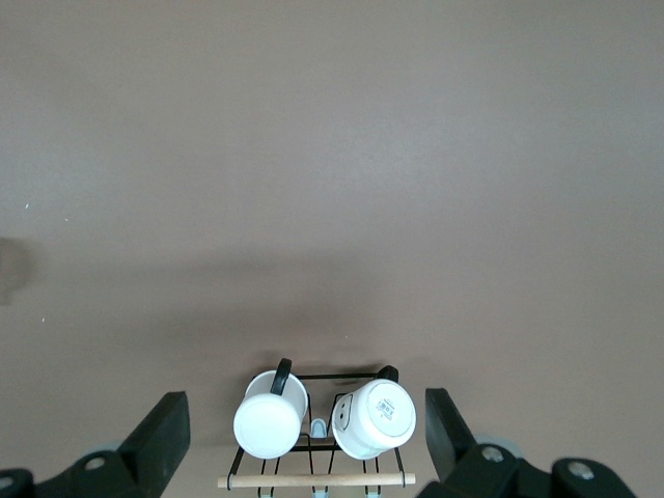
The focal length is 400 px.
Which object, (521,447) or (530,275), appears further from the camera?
(521,447)

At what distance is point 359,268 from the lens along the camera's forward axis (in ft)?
2.101

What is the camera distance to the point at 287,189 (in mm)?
623

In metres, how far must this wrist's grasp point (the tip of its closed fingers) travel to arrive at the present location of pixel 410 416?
0.422

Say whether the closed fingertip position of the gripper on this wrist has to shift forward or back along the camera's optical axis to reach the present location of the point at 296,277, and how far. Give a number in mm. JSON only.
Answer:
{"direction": "forward", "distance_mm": 479}

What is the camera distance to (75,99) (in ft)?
1.978

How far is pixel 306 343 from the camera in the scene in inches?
25.95

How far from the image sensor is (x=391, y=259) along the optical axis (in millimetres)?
638

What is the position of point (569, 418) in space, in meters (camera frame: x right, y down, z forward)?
(0.399, 0.286, 0.676)

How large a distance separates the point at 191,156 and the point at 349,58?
0.281 meters

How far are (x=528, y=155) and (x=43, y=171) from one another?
2.467ft

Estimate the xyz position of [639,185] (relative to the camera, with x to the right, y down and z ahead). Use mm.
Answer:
(476, -102, 620)

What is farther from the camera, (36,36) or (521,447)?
(521,447)

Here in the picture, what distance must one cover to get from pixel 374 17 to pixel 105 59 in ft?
1.330

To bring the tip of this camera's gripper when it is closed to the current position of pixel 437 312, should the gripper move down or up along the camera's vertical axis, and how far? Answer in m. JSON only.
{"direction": "down", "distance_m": 0.041}

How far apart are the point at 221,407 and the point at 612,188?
724 mm

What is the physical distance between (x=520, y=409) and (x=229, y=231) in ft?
1.856

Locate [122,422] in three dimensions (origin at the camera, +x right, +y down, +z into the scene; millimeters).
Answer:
(-361, 294, 679)

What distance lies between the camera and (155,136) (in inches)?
24.08

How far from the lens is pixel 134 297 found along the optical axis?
647 mm

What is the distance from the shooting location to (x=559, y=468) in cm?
9.7

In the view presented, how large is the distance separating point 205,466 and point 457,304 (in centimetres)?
51.2

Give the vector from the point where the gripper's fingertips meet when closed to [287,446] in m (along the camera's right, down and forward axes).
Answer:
(-0.050, 0.195, 0.356)

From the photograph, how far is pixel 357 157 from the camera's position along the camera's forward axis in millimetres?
617

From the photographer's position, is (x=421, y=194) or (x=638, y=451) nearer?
(x=421, y=194)
